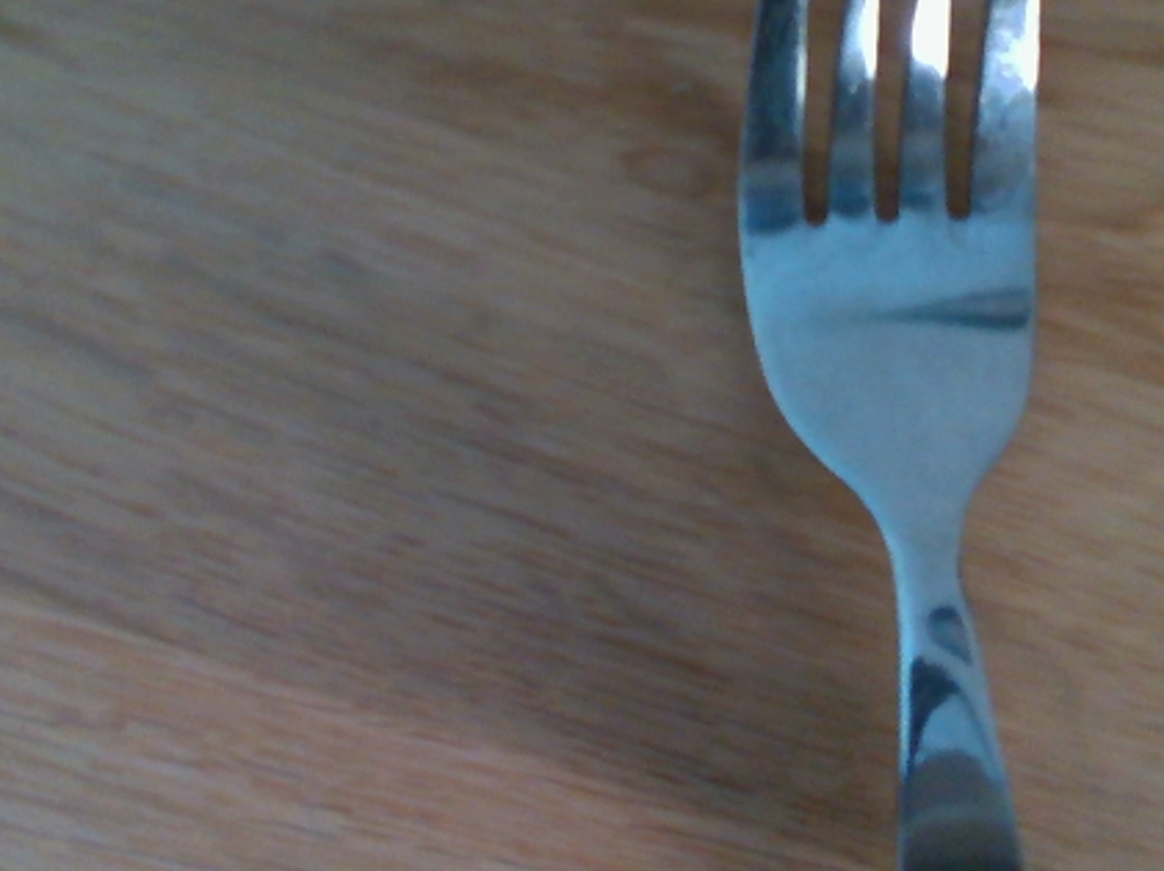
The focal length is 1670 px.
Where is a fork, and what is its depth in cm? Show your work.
Pixel: (894, 333)
Edge pixels: (754, 328), (1033, 332)
Apparent span = √((1033 − 754)² + (332 − 328)²) = 279 px
Physical span ≈ 2.7 cm
Distance = focal length × physical span ÷ apparent span = 1670 × 2.7 ÷ 279 = 16.2 cm
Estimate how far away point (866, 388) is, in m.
0.16
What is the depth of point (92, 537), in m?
0.17
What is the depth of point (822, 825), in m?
0.16
